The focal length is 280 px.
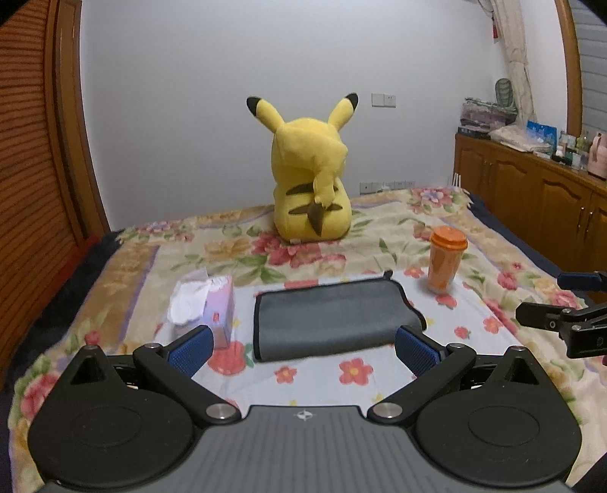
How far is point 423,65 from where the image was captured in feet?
4.647

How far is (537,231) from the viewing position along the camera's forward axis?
1131 millimetres

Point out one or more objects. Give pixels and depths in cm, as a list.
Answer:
- tissue box (208,308): 46.2 cm
- wooden cabinet (539,197): 107.0 cm
- white flowered cloth (342,376): 40.4 cm
- yellow plush toy (311,186): 76.1 cm
- orange cup (446,260): 51.4 cm

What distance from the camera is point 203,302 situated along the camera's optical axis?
0.474m

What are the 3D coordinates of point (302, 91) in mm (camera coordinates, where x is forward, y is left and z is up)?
(1462, 22, 1020)

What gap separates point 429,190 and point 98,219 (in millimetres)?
1947

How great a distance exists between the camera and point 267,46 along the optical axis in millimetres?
1279

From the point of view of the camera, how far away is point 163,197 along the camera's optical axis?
1.644 metres

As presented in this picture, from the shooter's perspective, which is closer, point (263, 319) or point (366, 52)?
point (263, 319)

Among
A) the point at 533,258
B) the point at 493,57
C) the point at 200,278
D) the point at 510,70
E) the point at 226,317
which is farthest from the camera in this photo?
the point at 493,57

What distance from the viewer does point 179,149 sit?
59.48 inches

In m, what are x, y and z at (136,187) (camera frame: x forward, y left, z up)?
(1.567, 1.116, 0.495)

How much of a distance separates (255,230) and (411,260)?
0.499 metres

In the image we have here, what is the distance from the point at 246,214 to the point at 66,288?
2.225 ft

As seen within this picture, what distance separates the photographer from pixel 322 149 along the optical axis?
2.255ft

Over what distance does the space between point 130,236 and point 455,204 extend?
1.251 metres

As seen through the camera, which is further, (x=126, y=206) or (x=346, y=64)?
(x=126, y=206)

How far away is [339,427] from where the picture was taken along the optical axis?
0.054m
